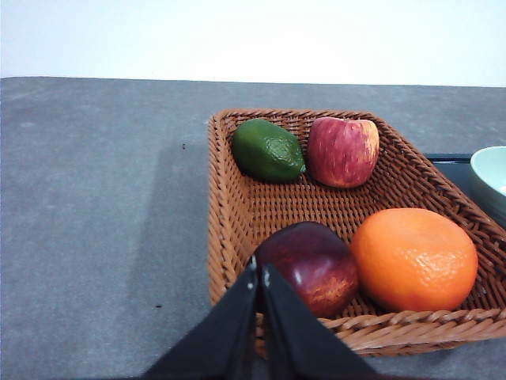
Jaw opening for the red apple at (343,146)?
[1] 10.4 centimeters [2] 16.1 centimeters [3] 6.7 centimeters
3
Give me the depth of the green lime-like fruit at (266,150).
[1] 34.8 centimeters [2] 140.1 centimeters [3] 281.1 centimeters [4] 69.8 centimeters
1
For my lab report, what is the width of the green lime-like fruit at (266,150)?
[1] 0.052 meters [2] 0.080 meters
2
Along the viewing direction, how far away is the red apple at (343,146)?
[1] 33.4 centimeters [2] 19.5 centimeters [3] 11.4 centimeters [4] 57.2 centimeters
1
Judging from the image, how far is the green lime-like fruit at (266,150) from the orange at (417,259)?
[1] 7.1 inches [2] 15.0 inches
1
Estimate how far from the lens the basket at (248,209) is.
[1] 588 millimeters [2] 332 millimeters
2
